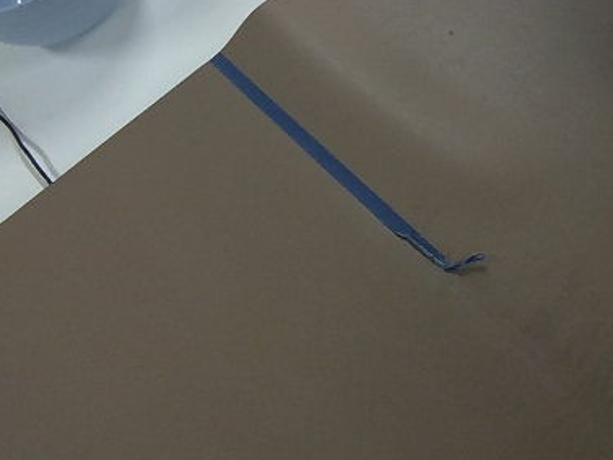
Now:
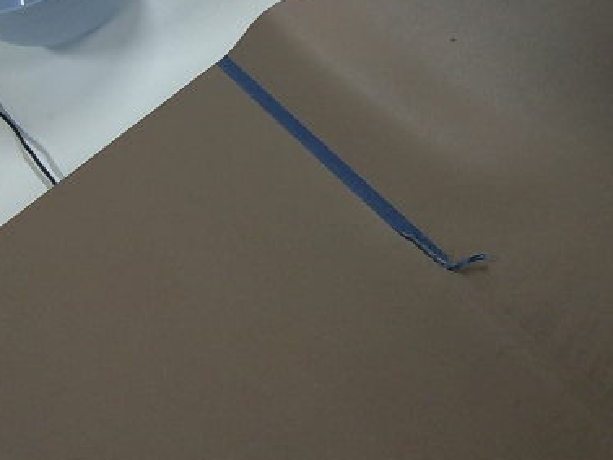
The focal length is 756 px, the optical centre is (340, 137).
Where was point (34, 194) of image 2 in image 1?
[30, 194]
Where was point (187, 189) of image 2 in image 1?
[180, 189]
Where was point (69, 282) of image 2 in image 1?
[59, 285]
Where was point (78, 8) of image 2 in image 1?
[74, 7]
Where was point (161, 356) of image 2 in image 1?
[152, 362]
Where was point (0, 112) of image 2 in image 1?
out of view
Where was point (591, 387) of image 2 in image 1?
[593, 392]
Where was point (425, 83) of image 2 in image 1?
[422, 78]
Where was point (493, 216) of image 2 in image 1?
[492, 215]
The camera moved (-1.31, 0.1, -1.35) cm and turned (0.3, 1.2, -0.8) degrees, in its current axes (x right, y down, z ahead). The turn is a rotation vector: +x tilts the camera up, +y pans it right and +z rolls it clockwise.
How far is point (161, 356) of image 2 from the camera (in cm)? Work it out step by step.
Same point in image 1: (152, 362)
Lens distortion: small
With the camera's turn undone = (152, 362) rotated by (-0.3, -1.2, 0.8) degrees = (132, 365)
Parallax in x = 132 - 161 = -29 px
Pixels from centre = 132 - 340 = -208 px
Depth = (focal length * move right - pixels from centre * move ahead) / parallax = (756 * (-1.31) - (-208) * (-1.35)) / (-29) = (-990.36 - 280.8) / (-29) = -1271.16 / (-29) = 43.8 cm
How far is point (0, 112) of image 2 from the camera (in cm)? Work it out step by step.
Same point in image 1: out of view, so can't triangulate
Depth ≈ 69.7 cm
